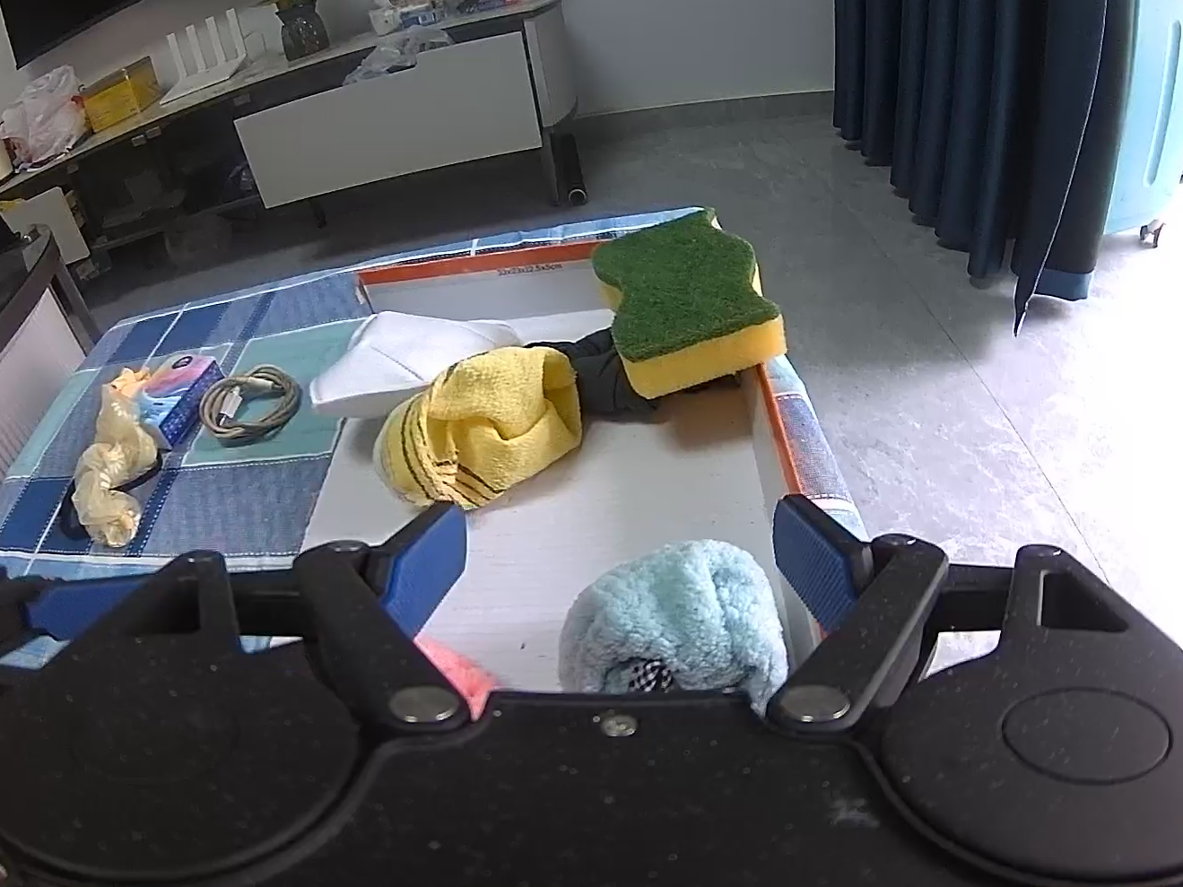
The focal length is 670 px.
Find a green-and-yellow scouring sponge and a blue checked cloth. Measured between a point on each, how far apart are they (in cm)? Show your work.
Green-and-yellow scouring sponge: pixel (682, 282), depth: about 29.1 cm
Blue checked cloth: pixel (243, 504), depth: about 31.6 cm
Gap in the image plane: about 25.7 cm
Depth gap = 31.6 - 29.1 = 2.5 cm
Total distance = sqrt(gap in the image plane^2 + depth gap^2) = sqrt(25.7^2 + 2.5^2) = 25.8 cm
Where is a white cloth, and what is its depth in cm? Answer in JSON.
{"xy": [392, 354], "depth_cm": 31.5}
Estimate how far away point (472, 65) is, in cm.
110.0
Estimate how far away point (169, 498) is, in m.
0.324
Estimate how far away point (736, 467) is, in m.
0.295
